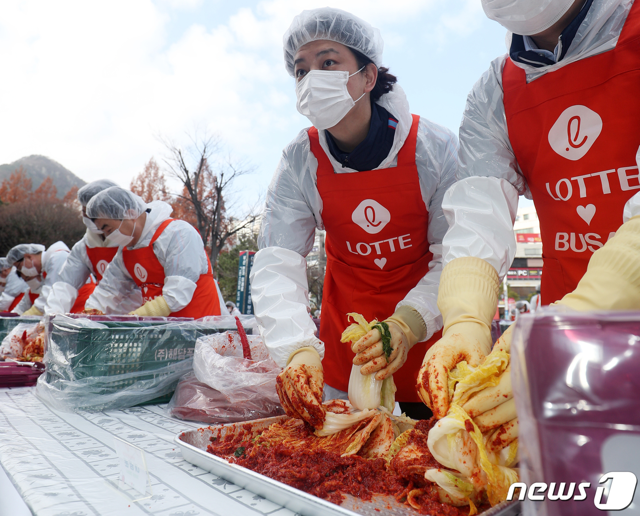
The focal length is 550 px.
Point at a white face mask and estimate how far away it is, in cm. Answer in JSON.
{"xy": [324, 97], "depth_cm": 119.3}
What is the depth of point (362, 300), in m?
1.318
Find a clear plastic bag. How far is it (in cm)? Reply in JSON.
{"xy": [118, 359], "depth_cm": 131.7}
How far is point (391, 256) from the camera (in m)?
1.275
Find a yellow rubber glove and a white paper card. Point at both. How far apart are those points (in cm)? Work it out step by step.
Yellow rubber glove: pixel (459, 327), depth ~ 83.5 cm
White paper card: pixel (132, 465), depth ~ 78.3 cm
Difference across the image ~ 51.5 cm
Depth difference = 83.5 - 78.3 = 5.2 cm
Distance = sqrt(difference across the image**2 + depth difference**2) = sqrt(51.5**2 + 5.2**2) = 51.8 cm
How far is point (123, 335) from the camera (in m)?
1.328
